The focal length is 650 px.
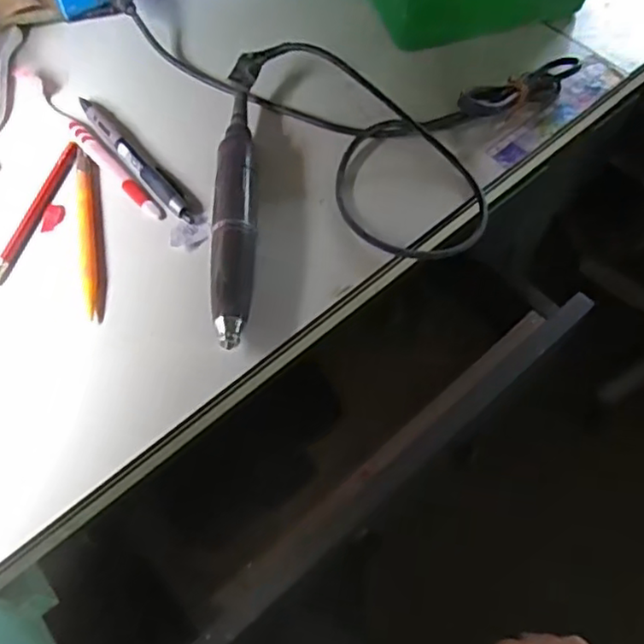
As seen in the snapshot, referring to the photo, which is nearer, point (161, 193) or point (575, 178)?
point (161, 193)

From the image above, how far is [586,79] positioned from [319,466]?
0.358 metres

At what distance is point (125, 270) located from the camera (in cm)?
39.7

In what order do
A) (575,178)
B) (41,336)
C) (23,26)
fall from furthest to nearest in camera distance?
(575,178), (23,26), (41,336)

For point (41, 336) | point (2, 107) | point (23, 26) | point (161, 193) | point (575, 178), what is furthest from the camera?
point (575, 178)

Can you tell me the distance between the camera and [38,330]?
378mm

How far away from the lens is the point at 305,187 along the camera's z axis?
432mm

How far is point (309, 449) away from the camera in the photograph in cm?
52.2

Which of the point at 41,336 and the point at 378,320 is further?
the point at 378,320

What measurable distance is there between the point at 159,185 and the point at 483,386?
10.36 inches

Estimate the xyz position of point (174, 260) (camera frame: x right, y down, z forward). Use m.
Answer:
(-0.091, -0.038, 0.401)

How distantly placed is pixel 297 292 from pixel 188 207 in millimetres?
95

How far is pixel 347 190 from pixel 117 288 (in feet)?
0.525

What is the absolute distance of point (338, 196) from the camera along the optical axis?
1.388 feet

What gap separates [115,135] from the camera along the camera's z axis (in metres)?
0.442

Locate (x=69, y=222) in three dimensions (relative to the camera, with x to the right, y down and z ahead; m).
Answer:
(-0.162, -0.064, 0.415)

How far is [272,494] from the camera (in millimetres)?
501

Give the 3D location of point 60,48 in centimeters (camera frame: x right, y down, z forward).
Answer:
(-20.6, -21.5, 50.9)

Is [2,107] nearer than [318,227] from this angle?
No

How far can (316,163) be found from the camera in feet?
1.440

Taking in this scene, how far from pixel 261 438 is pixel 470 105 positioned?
0.296 metres

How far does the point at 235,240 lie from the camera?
385 millimetres

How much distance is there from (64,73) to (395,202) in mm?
270
